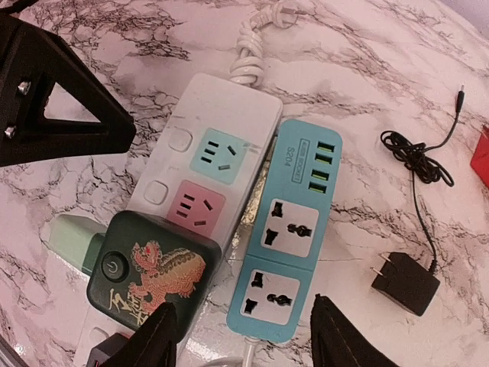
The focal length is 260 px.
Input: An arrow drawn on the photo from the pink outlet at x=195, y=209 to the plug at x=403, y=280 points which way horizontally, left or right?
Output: Right
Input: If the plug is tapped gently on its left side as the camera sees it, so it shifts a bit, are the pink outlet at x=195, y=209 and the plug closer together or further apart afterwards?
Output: Further apart
